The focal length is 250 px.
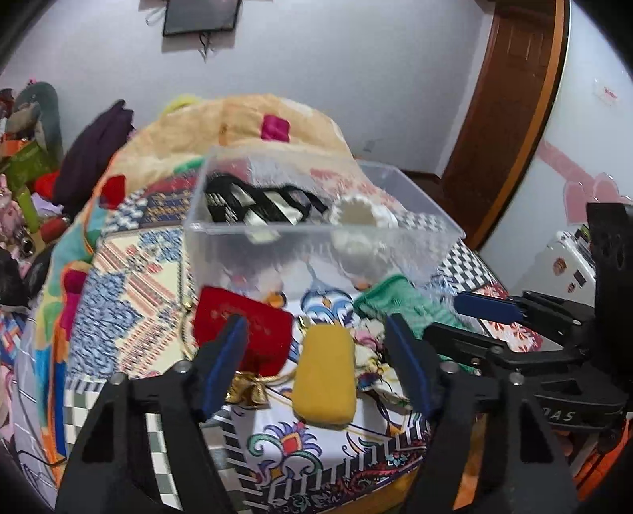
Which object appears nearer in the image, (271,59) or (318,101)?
(271,59)

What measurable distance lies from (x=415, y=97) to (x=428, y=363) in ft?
6.61

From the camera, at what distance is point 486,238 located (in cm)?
113.6

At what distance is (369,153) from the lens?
176.1 cm

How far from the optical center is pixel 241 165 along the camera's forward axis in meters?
0.27

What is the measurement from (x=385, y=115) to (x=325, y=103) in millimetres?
490

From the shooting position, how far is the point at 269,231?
15.6 cm

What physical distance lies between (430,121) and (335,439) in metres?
2.20

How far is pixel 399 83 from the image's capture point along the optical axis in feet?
4.48

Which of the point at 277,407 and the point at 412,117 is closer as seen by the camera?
the point at 277,407

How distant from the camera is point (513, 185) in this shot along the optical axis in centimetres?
88.6

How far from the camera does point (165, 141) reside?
517 mm

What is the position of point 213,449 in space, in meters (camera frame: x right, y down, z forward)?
(-0.063, 0.119, 0.106)

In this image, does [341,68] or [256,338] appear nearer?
[256,338]

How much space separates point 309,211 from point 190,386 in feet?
0.73

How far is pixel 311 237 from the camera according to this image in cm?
17.0

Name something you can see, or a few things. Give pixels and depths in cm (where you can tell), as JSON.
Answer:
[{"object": "yellow soft block", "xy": [325, 376], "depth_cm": 12.9}, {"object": "red pouch", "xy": [269, 336], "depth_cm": 16.2}, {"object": "wooden door", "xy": [513, 100]}, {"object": "beige duvet", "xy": [237, 128], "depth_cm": 56.8}, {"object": "clear plastic box", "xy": [317, 240]}]

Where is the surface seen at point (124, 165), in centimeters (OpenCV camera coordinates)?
(-48.2, -22.8, 44.4)
